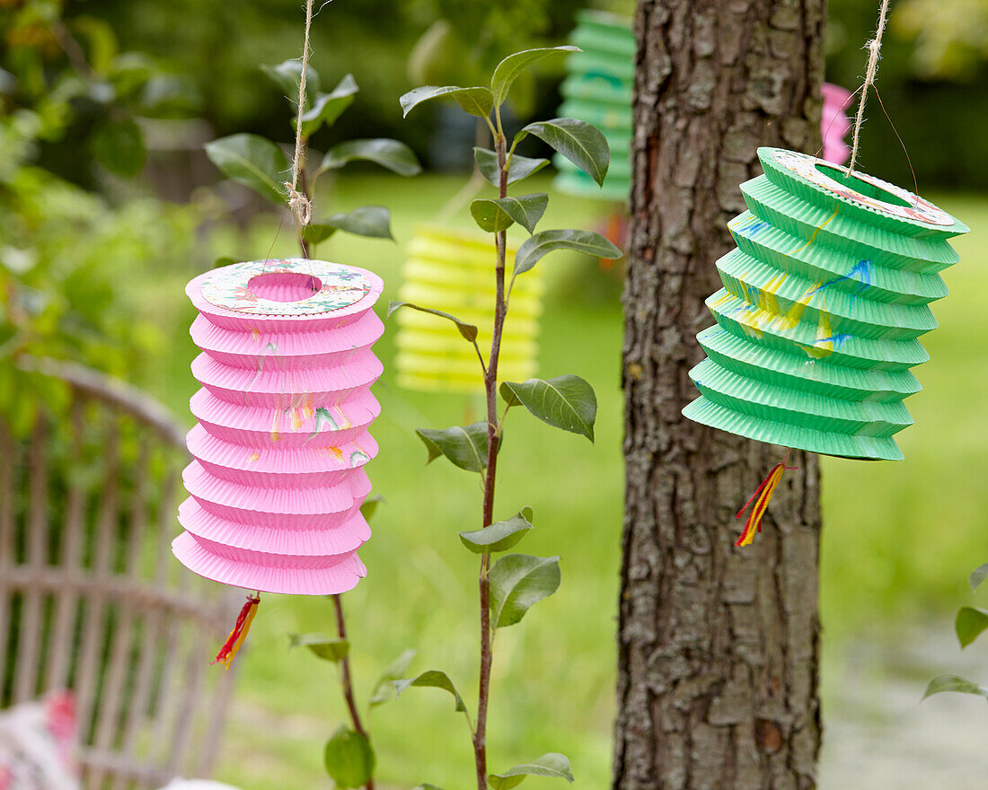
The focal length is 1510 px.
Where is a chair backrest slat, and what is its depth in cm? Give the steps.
Position in the image: (99, 586)
Endpoints: (84, 738), (110, 415)
Span in pixels = √((110 − 84)² + (738 − 415)²) = 324 px
True span ≈ 34.1 cm
Depth = focal length × true span ÷ span in pixels = 1510 × 34.1 ÷ 324 = 158.9 cm
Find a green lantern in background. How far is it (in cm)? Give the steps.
Position in the image: (600, 100)
Endpoints: (598, 197), (602, 12)
Span in pixels = √((602 − 598)² + (197 − 12)²) = 185 px
True span ≈ 17.3 cm
Depth = focal length × true span ÷ span in pixels = 1510 × 17.3 ÷ 185 = 141.2 cm
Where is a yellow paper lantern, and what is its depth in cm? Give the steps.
Position in the image: (466, 299)
Endpoints: (453, 228), (471, 390)
Span in pixels = √((471 − 453)² + (390 − 228)²) = 163 px
True span ≈ 15.3 cm
Depth = focal length × true span ÷ span in pixels = 1510 × 15.3 ÷ 163 = 141.7 cm
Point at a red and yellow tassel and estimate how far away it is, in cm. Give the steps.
Position in the image: (761, 503)
Endpoints: (738, 545), (788, 451)
Span in pixels = √((788 − 738)² + (545 − 451)²) = 106 px
True span ≈ 5.8 cm
Depth = focal length × true span ÷ span in pixels = 1510 × 5.8 ÷ 106 = 82.6 cm
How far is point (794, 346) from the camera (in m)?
0.780
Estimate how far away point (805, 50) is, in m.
1.007
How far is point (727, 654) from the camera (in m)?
1.027
